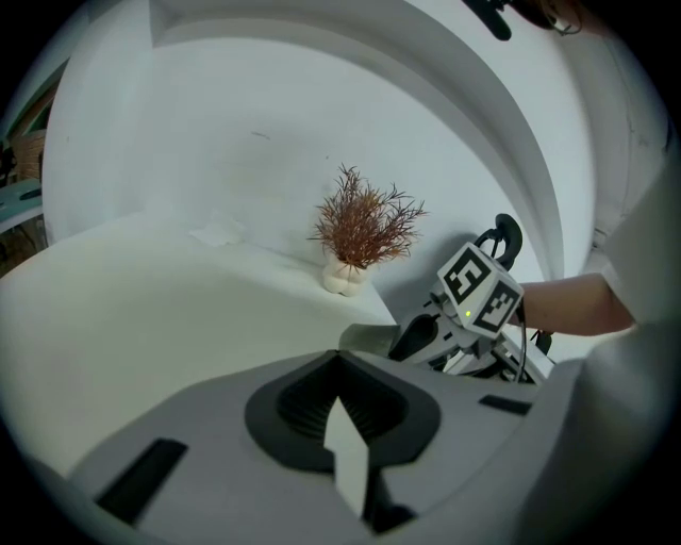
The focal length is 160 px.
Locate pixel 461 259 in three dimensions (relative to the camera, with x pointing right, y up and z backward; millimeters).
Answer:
(146, 16, -168)

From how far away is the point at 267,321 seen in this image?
0.712ft

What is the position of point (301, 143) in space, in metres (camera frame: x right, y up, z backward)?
(-0.093, 0.305, -0.312)

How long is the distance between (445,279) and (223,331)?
286 millimetres

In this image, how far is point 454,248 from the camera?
0.527m

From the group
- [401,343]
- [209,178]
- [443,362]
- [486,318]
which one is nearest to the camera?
[486,318]

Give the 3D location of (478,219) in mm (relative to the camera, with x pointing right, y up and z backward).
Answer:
(523, 201, -486)

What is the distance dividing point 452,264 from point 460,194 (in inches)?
17.20

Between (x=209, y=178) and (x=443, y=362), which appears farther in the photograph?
(x=209, y=178)

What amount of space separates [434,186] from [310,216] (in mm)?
379

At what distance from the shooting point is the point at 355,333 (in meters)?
0.220

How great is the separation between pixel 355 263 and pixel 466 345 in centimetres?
24.9

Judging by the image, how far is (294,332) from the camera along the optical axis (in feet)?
0.731

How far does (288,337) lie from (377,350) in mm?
129

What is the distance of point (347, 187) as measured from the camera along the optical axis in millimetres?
340

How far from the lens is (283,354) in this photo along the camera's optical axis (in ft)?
0.598

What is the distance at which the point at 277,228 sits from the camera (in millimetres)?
397

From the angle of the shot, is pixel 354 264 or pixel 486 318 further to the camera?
pixel 354 264

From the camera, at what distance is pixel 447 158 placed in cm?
37.0

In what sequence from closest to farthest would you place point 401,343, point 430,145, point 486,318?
point 486,318, point 401,343, point 430,145

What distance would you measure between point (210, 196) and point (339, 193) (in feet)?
1.109

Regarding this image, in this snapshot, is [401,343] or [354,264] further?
[354,264]

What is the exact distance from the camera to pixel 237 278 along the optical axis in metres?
0.268
